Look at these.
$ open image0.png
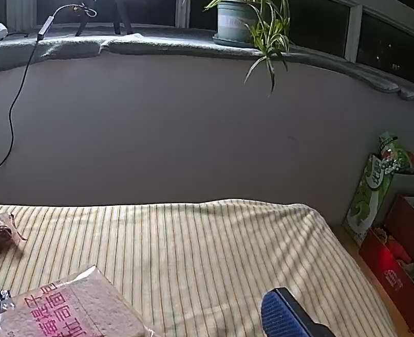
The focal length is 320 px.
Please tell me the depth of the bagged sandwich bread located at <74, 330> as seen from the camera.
194 millimeters
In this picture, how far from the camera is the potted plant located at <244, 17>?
659 millimeters
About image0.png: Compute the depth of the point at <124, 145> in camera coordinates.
700 millimeters
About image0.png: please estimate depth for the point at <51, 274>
279 millimeters
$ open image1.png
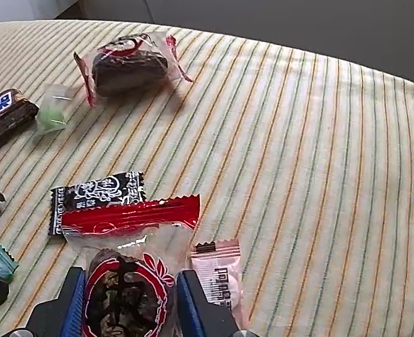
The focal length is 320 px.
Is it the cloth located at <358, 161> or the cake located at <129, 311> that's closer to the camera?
the cake
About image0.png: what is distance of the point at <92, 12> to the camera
669 millimeters
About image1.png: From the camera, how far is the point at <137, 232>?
117 millimeters
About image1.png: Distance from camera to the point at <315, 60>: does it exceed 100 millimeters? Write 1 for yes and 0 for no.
1
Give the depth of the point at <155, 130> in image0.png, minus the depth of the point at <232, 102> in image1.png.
500 millimeters
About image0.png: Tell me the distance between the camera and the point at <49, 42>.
570 millimeters
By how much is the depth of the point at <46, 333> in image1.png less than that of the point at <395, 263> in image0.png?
644 millimeters
